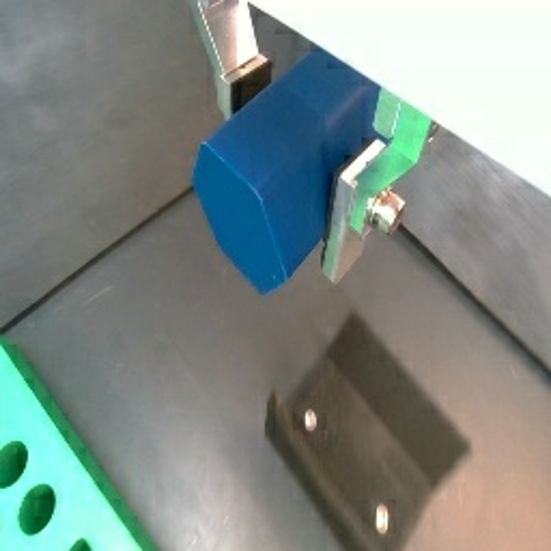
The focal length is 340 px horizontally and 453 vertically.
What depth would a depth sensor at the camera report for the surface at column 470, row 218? approximately 341 mm
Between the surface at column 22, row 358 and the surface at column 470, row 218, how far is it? approximately 432 mm
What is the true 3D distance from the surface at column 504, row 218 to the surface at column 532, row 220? approximately 22 mm
